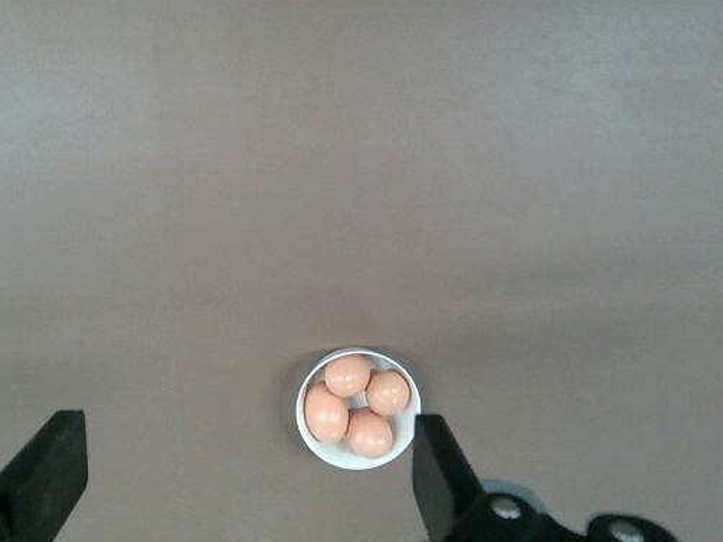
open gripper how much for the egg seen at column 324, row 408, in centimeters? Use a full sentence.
The physical width of the egg seen at column 324, row 408 comes out to 4.9 cm.
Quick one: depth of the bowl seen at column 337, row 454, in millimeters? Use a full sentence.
The z-distance from the camera to the bowl seen at column 337, row 454 is 536 mm.
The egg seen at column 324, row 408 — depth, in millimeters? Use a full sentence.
From the viewpoint of this photo, the egg seen at column 324, row 408 is 528 mm away.
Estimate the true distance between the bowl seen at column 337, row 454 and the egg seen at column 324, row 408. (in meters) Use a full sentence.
The distance separating the bowl seen at column 337, row 454 and the egg seen at column 324, row 408 is roughly 0.050 m.
